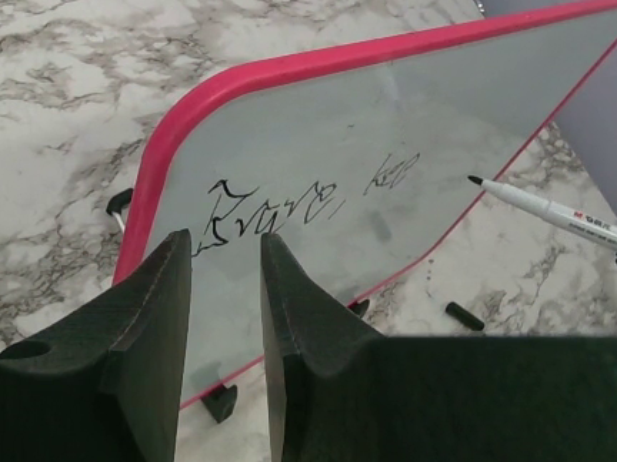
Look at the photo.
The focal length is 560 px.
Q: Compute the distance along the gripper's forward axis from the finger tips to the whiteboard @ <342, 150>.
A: 0.060 metres
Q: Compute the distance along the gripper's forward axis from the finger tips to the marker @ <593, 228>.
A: 0.055 metres
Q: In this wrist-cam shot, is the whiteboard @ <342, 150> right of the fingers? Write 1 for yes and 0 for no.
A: 1
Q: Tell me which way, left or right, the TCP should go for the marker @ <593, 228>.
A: Right
